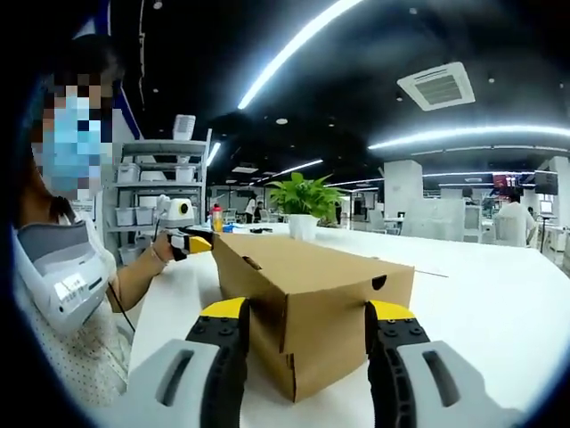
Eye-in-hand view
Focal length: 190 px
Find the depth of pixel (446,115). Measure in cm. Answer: 213.9 centimeters
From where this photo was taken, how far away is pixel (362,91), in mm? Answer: 2225 millimeters
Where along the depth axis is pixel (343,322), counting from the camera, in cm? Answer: 10.4 centimeters
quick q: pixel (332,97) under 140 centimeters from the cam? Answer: no
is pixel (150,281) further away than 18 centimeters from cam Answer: yes
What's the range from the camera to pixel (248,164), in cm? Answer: 563.4 centimeters
